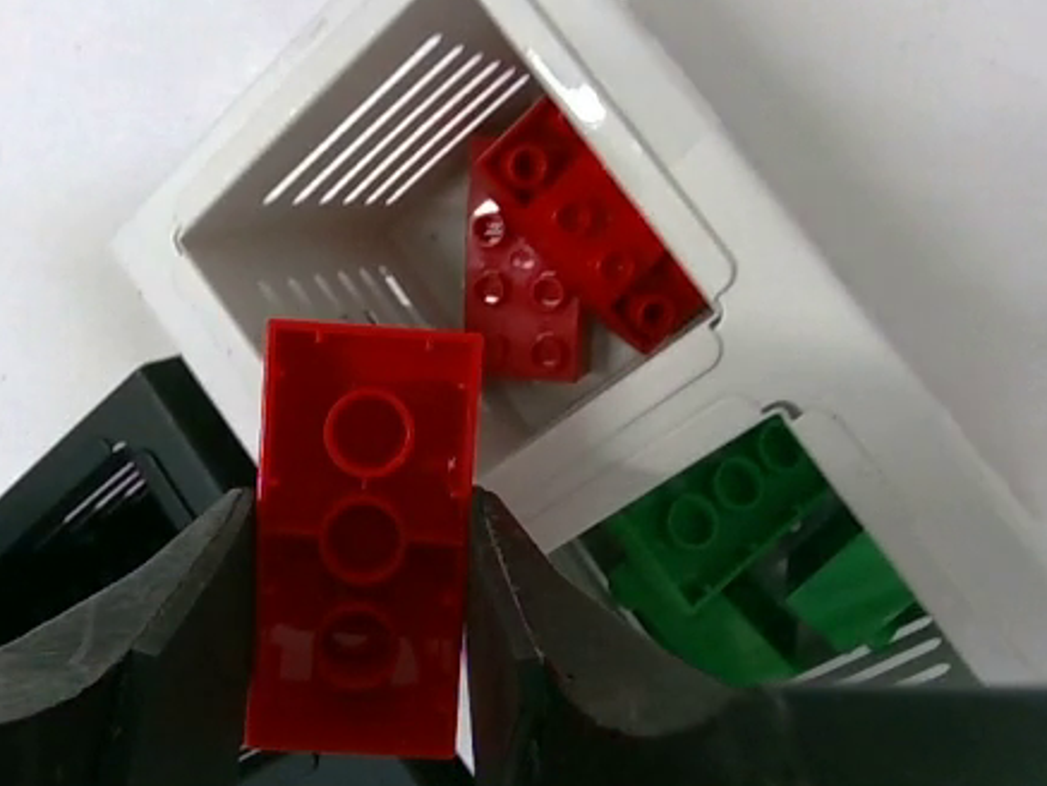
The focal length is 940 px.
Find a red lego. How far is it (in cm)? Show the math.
Position in the image: (362, 514)
Edge pixels: (349, 751), (375, 327)
Span in pixels = √((375 - 349)² + (751 - 327)²) = 425 px
Real span ≈ 6.2 cm
Distance from the camera = focal length × real span / span in pixels = 940 × 6.2 / 425 = 13.7 cm
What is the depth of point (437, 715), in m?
0.14
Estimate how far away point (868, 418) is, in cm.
14.3
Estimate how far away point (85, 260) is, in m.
0.36
